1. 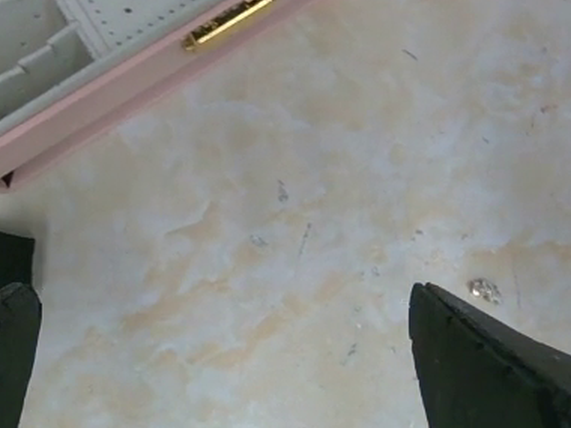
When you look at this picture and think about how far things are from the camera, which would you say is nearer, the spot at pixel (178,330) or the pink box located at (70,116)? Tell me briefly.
The nearer one is the pink box located at (70,116).
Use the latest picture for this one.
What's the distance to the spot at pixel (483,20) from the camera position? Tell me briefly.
About 326 mm from the camera.
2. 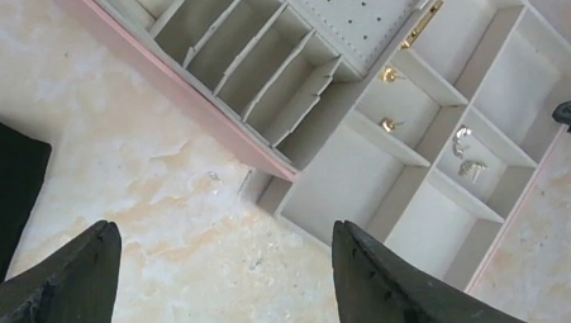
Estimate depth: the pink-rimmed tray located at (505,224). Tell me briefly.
Estimated at 426 mm.
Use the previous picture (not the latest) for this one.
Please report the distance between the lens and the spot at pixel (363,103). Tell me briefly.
The depth is 314 mm.
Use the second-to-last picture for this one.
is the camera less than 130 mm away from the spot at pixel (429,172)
No.
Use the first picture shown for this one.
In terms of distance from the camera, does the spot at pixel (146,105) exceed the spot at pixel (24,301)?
Yes.
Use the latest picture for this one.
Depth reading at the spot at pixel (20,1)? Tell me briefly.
292 mm from the camera.
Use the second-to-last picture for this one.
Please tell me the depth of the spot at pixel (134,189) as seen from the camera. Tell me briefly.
Looks like 295 mm.
